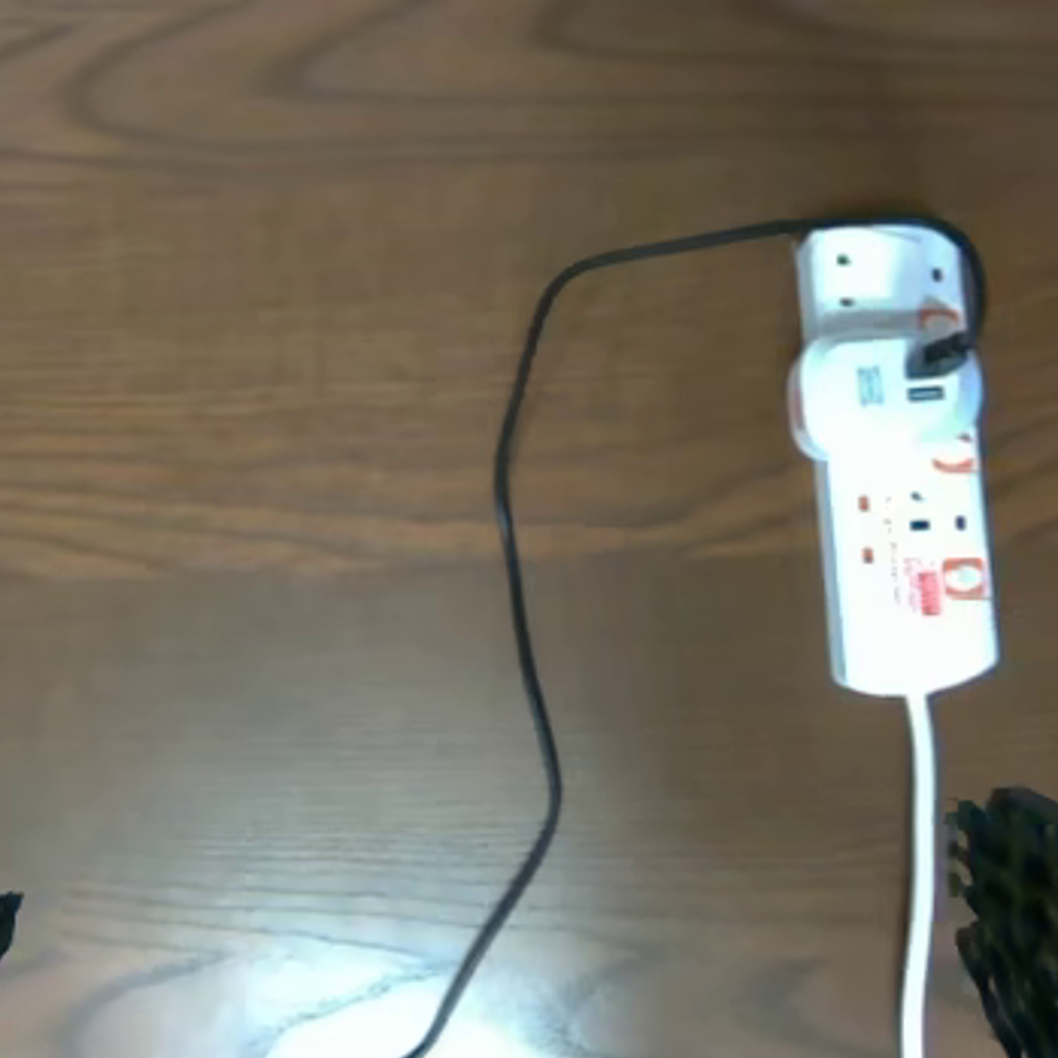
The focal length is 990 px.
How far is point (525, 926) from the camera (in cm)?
44.8
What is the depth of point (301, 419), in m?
0.475
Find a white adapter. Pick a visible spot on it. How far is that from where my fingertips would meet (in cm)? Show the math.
Where the fingertips would meet: at (437, 902), depth ≈ 9.5 cm
White adapter: at (889, 365), depth ≈ 39.1 cm
Ahead = object depth − fingertip depth = 39.1 − 9.5 = 29.6 cm
Right of the fingertips ≈ 18.0 cm
Down from the fingertips ≈ -10.5 cm
Total distance = √(ahead² + right² + down²) = √(29.6² + 18.0² + (-10.5)²) = 36.2 cm
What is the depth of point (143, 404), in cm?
48.3
